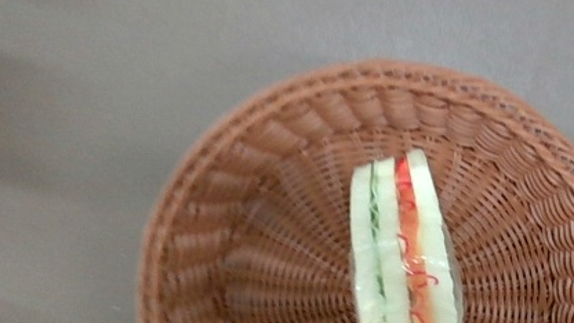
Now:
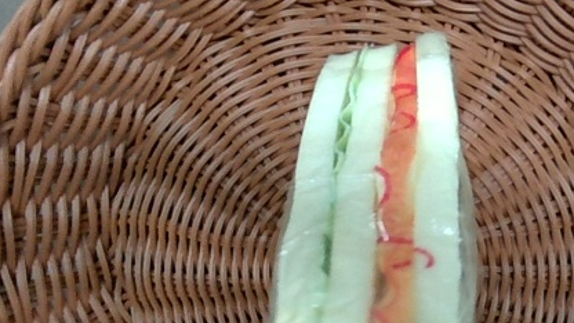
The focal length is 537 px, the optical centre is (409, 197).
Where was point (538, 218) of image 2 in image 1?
[495, 252]
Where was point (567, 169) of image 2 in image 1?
[510, 219]
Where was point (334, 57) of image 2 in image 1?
[358, 168]
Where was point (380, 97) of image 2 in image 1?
[391, 193]
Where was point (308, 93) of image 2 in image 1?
[344, 186]
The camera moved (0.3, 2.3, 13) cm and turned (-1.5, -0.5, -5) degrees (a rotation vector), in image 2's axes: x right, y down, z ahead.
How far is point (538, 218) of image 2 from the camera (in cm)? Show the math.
Match in image 1: (495, 252)
Lens distortion: small
Corrected for the turn = (495, 252) rotated by (1.5, 0.5, 5) degrees = (495, 245)
Disparity in x = 495 − 538 = -43 px
Pixels from centre = 495 − 409 = 86 px
Depth = (focal length × move right − pixels from centre × move ahead) ÷ disparity = (537 × 0.3 − 86 × 13) ÷ (-43) = (161.1 − 1118) ÷ (-43) = -956.9 ÷ (-43) = 22.3 cm
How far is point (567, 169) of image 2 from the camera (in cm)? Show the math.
Match in image 1: (510, 219)
Lens distortion: small
Corrected for the turn = (510, 219) rotated by (1.5, 0.5, 5) degrees = (513, 214)
Disparity in x = 513 − 567 = -54 px
Pixels from centre = 513 − 409 = 104 px
Depth = (focal length × move right − pixels from centre × move ahead) ÷ disparity = (537 × 0.3 − 104 × 13) ÷ (-54) = (161.1 − 1352) ÷ (-54) = -1190.9 ÷ (-54) = 22.1 cm
